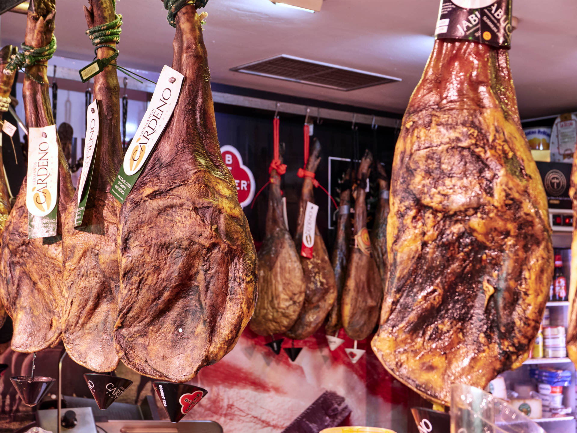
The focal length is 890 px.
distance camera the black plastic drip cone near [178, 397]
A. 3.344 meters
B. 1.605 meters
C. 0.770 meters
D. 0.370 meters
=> B.
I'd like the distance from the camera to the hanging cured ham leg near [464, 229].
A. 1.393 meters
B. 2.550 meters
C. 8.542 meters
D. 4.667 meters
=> A.
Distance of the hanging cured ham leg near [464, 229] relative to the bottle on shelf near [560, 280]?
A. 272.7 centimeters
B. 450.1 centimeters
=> A.
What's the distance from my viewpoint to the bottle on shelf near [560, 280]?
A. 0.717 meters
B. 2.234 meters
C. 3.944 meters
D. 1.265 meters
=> C.
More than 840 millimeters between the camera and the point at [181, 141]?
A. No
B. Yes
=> B.
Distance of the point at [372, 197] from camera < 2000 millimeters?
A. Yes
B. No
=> B.
